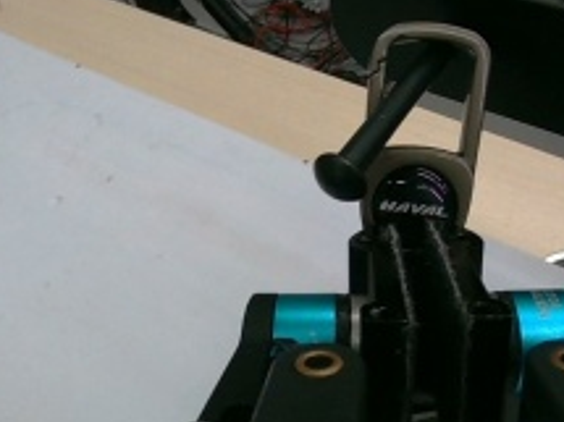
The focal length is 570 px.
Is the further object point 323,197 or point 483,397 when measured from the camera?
point 323,197

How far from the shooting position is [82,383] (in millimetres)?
283

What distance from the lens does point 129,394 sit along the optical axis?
10.82 inches

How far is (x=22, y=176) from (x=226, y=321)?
176mm

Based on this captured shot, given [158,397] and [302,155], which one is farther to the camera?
[302,155]

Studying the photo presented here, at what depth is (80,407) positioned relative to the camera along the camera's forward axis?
0.905ft

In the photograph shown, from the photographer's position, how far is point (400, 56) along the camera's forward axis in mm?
110

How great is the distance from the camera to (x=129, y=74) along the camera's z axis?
0.446 meters

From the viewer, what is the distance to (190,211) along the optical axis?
13.16 inches

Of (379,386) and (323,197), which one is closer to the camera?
(379,386)

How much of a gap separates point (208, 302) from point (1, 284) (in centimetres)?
11.9

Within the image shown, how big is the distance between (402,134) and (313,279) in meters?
0.122

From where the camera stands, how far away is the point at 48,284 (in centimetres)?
32.2

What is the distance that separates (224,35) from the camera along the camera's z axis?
57.00 inches

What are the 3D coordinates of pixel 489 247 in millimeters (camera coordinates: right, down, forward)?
(107, 19, 282)

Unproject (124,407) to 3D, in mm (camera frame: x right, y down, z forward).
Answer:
(-73, 92, 271)

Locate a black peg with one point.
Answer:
(379, 114)

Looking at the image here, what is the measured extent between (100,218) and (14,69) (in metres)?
0.172
